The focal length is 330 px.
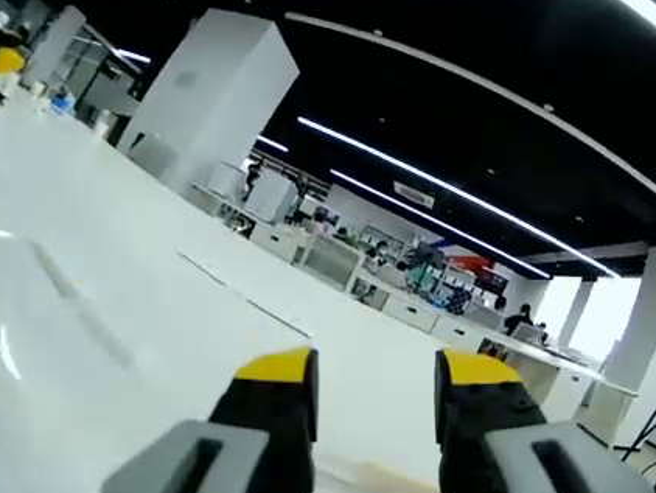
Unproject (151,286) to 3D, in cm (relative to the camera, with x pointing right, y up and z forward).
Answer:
(-22.0, -5.5, 36.3)

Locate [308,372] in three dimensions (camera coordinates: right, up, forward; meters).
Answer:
(-0.007, -0.039, 0.096)

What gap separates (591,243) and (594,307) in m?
1.157

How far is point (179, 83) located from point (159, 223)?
311.9cm

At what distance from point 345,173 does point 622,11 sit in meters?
4.197

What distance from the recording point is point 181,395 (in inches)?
8.35

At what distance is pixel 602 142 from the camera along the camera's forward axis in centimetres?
213.4

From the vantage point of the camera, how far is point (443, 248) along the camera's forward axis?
4605 mm

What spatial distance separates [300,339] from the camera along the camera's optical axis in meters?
0.484

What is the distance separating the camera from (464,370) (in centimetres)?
9.2

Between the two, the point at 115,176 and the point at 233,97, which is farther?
the point at 233,97

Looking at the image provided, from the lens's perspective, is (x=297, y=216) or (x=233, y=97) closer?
(x=233, y=97)

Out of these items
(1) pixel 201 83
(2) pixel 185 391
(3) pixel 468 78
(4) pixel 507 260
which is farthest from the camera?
(4) pixel 507 260

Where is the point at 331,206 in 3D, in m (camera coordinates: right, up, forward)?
(0.057, 0.603, 4.880)

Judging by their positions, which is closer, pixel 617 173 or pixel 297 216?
pixel 617 173

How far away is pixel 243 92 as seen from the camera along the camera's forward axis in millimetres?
3104

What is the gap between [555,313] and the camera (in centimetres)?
428.3

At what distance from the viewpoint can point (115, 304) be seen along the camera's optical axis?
27.1cm

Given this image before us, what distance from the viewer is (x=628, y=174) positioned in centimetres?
220.0

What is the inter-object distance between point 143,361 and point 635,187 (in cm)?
398.6

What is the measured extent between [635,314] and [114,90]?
25.238 ft

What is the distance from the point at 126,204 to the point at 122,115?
3626 millimetres

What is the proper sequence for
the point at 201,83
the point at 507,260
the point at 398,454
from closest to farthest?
the point at 398,454 → the point at 201,83 → the point at 507,260
